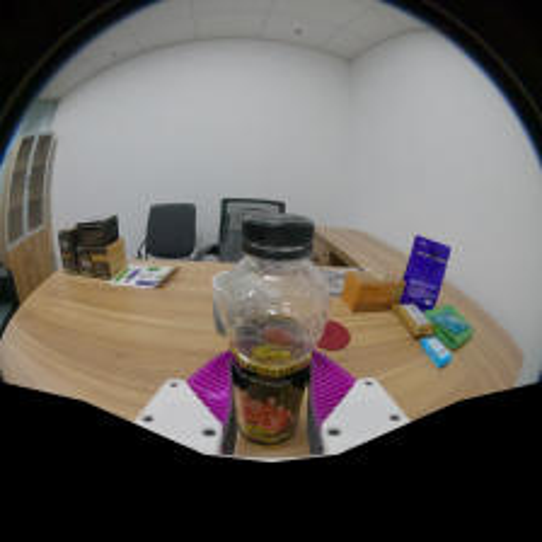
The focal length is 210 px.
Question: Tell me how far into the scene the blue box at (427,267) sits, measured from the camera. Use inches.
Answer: 18.2 in

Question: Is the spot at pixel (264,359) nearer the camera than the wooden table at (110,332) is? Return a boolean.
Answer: True

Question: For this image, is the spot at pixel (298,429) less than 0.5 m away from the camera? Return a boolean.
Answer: True

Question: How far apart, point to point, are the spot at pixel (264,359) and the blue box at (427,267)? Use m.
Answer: 0.560 m

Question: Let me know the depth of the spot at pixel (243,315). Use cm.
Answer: 9.6 cm

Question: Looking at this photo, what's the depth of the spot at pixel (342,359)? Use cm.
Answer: 32.3 cm

